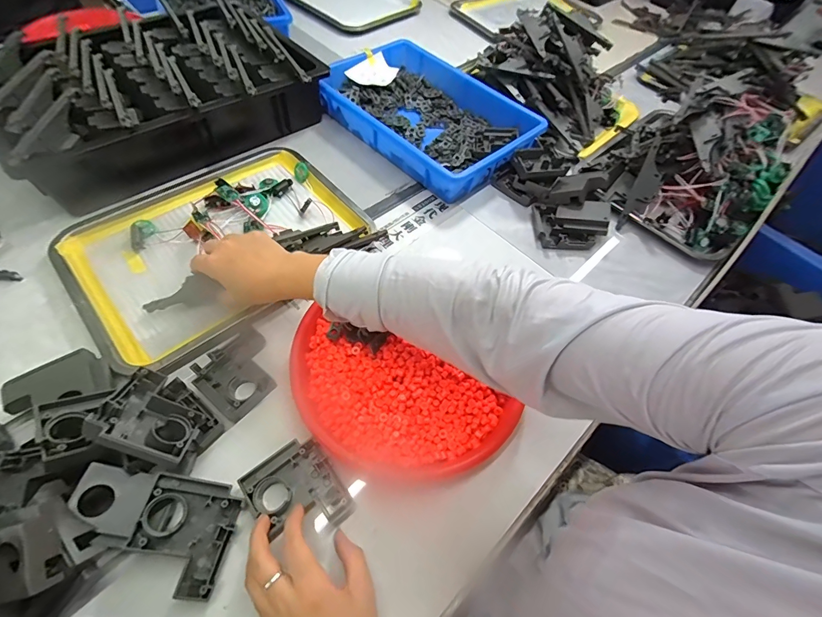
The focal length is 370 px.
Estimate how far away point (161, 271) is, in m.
0.476
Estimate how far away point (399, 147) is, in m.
0.634
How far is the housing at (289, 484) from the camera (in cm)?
35.0
